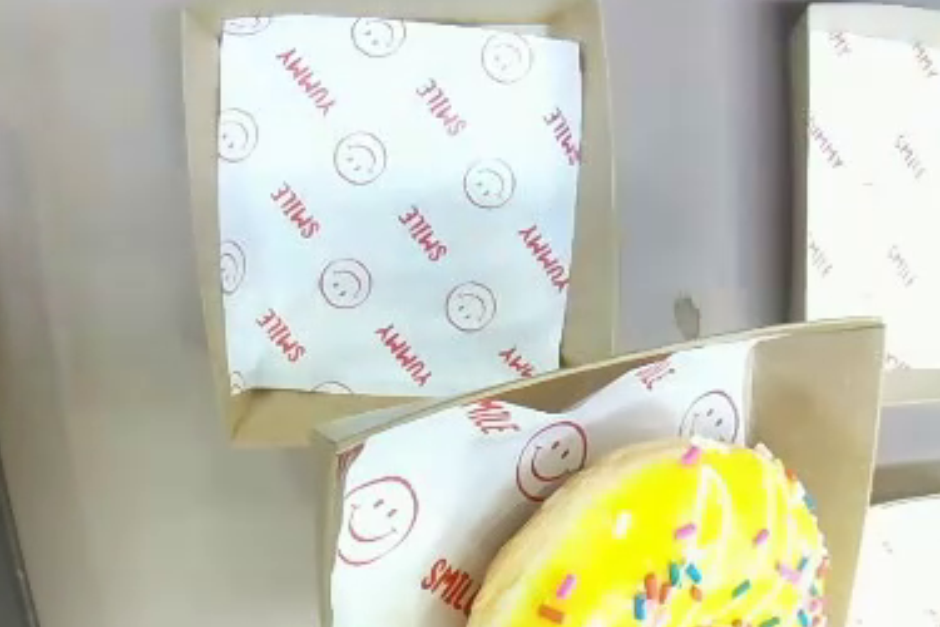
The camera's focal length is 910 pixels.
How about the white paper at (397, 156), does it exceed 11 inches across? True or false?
False.
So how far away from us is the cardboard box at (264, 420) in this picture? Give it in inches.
12.2
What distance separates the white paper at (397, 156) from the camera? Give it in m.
0.299
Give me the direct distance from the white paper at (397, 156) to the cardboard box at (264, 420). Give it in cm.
10.1
